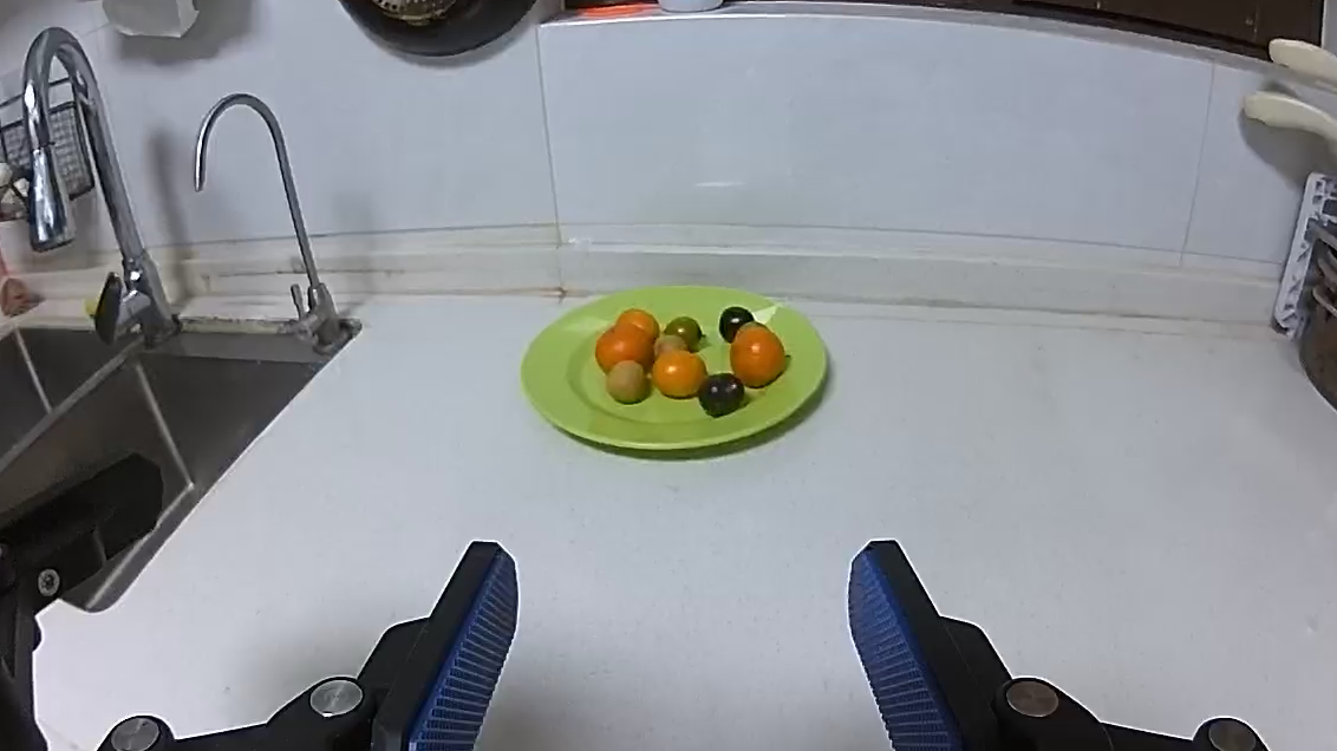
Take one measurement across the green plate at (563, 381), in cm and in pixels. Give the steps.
True size ~ 22.1 cm
Edges: (521, 369), (826, 369)
Apparent size = 826 - 521 = 305 px
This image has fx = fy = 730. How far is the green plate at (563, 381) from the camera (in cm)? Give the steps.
Distance = focal length * true size / apparent size = 730 * 22.1 / 305 = 52.9 cm
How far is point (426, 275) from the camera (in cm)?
69.1
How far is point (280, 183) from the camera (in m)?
0.677
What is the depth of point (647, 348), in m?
0.526
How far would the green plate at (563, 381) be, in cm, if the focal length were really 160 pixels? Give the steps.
Distance = focal length * true size / apparent size = 160 * 22.1 / 305 = 11.6 cm
